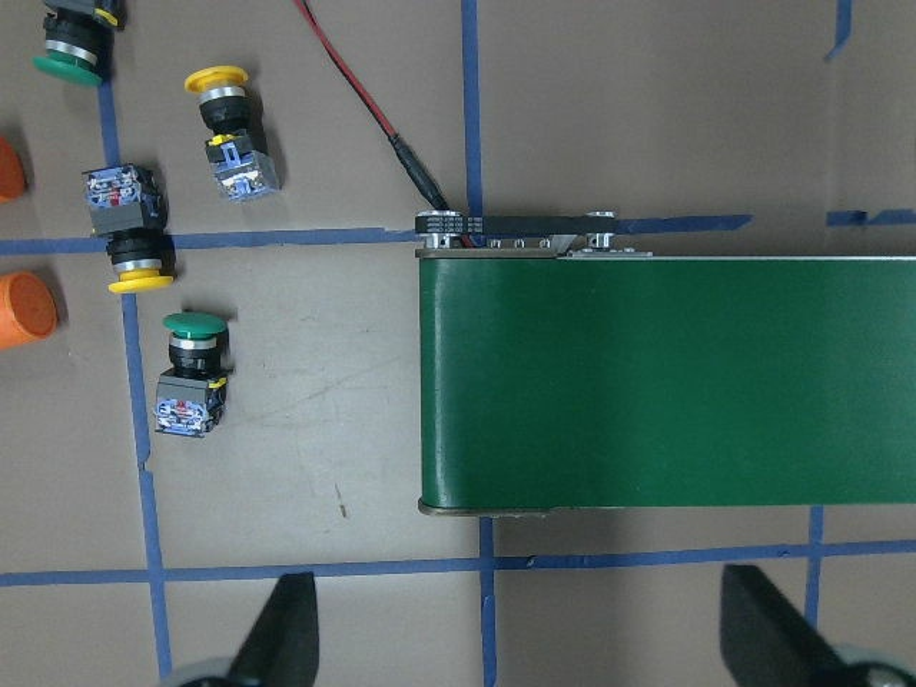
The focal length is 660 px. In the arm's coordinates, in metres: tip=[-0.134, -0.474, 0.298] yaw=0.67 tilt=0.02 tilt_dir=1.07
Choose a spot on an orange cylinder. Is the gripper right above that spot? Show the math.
Orange cylinder: at (26, 304)
Where the gripper would land: (478, 402)
Gap right in the image ≈ -0.288 m
Gap up in the image ≈ 0.063 m
Image right, in the arm's axes = (cos(yaw), sin(yaw)) = (cos(0.67), sin(0.67)) = (0.784, 0.621)
Image up, in the arm's axes = (-sin(yaw), cos(yaw)) = (-0.621, 0.784)
Move = gap right × image right + gap up × image up = -0.288 × (0.784, 0.621) + 0.063 × (-0.621, 0.784) = (-0.265, -0.129) m
New position = tip + move = (-0.134, -0.474) + (-0.265, -0.129) = (-0.399, -0.603) m
Length of the move = √((-0.265)² + (-0.129)²) = 0.295 m
Lined up (within 0.02 m)? 0.295 ≥ 0.02, so no
